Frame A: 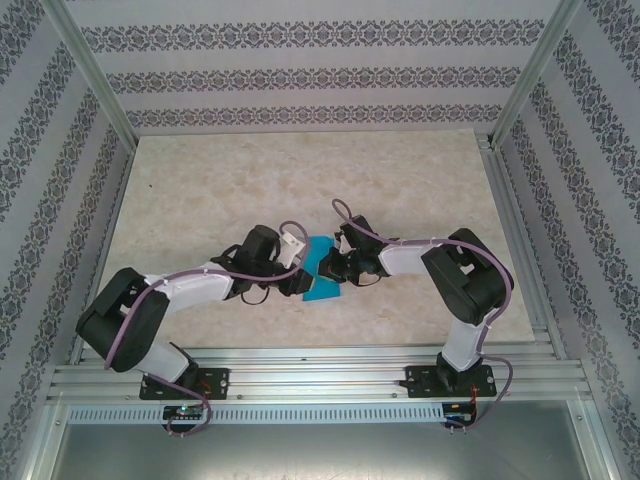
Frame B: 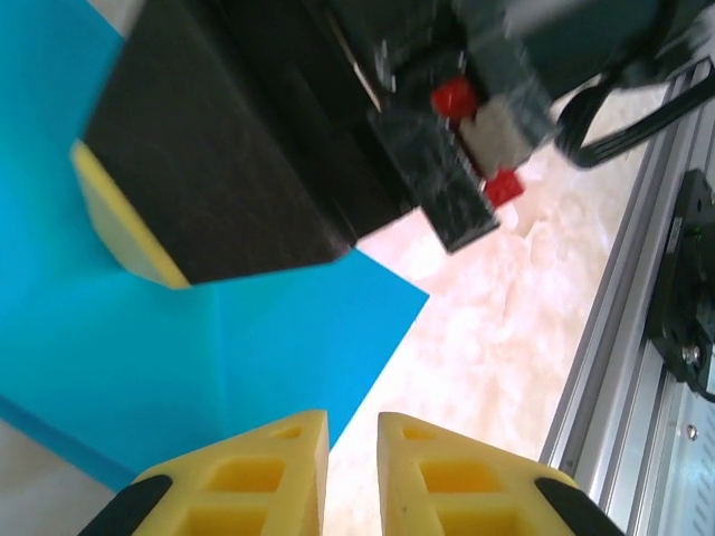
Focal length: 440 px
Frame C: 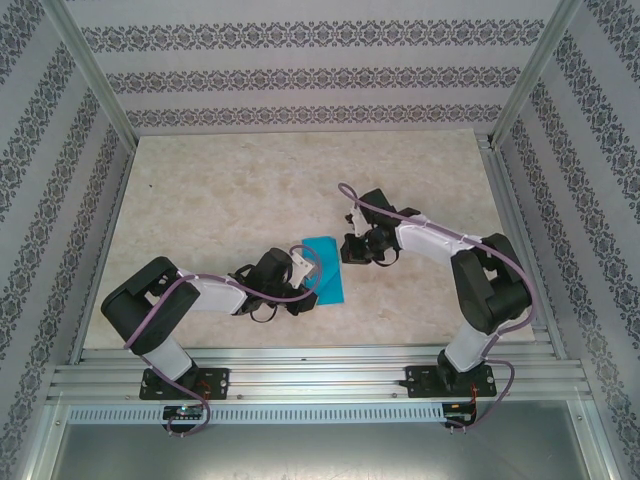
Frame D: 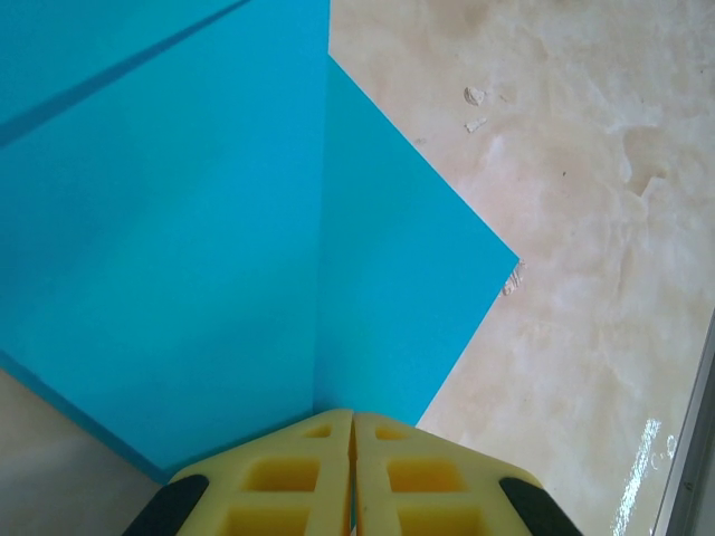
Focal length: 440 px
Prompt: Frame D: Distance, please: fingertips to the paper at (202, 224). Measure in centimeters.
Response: That's about 5.3 cm.

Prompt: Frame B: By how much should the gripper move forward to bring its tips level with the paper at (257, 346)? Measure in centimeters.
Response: 4.4 cm more.

